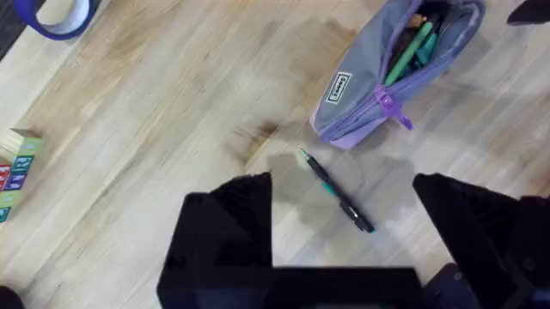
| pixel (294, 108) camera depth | 436 millimeters. |
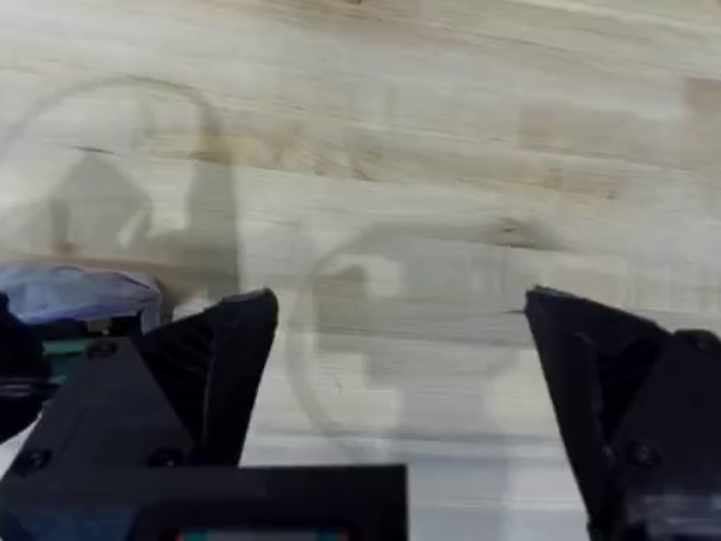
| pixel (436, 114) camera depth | 489 millimeters. |
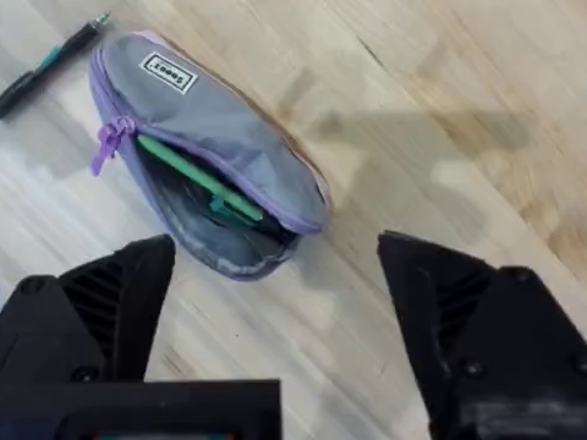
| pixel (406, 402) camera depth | 431 millimeters. |
